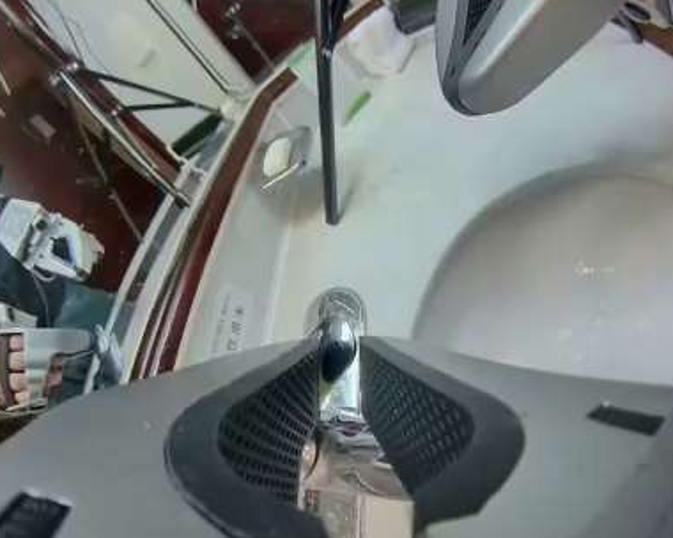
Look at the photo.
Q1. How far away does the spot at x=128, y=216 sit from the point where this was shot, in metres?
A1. 0.628 metres

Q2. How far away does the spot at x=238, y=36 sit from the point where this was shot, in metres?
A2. 0.492 metres

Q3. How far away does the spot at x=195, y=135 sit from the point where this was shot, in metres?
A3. 0.748 metres

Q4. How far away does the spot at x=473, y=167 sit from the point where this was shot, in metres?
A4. 0.258 metres

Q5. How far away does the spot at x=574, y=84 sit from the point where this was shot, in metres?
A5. 0.217 metres

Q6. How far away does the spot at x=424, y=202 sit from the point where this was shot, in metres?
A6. 0.274 metres

